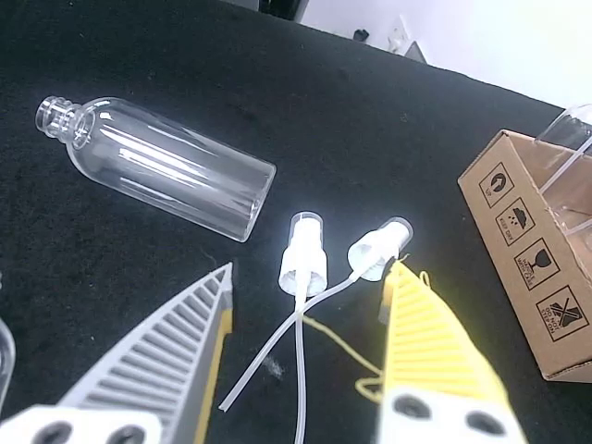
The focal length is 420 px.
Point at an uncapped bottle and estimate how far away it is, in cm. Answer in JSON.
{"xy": [167, 166], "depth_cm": 20.5}
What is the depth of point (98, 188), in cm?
22.1
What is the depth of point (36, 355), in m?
0.165
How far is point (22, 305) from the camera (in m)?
0.174
